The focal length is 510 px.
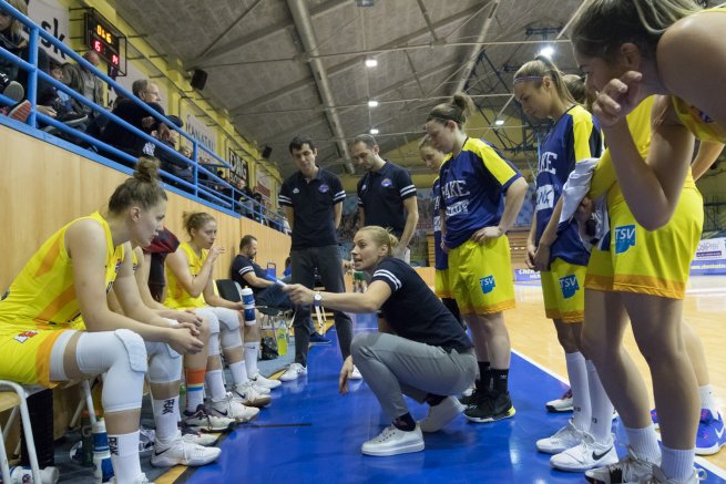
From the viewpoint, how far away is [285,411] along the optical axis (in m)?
3.02

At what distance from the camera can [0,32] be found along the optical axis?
310 cm

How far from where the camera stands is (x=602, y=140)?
2.23 metres

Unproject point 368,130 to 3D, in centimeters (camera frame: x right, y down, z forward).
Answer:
(19, -387, 1764)

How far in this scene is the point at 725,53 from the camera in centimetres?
81

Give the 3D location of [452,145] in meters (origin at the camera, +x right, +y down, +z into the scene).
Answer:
(0.52, -0.56, 2.99)

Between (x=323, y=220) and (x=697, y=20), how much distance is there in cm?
346

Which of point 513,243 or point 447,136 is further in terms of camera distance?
point 513,243

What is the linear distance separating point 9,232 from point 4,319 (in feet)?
2.22

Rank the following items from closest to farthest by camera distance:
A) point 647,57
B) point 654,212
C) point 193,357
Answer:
point 647,57 < point 654,212 < point 193,357

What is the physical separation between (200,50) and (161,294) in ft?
25.0

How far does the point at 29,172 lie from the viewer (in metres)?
2.43

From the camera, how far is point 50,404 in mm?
2084

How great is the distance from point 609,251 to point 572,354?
89cm

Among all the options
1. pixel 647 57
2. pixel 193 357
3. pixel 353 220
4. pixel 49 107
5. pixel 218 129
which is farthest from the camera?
pixel 353 220

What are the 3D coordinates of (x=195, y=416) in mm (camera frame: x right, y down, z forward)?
(-865, 905, 2641)

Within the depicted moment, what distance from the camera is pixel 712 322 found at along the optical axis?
5516mm

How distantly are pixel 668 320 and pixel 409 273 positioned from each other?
1282mm

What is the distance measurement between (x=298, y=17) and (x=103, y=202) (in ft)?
21.6

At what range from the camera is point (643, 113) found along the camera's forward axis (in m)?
1.57

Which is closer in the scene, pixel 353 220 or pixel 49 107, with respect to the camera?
pixel 49 107

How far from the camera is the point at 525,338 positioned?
551 cm
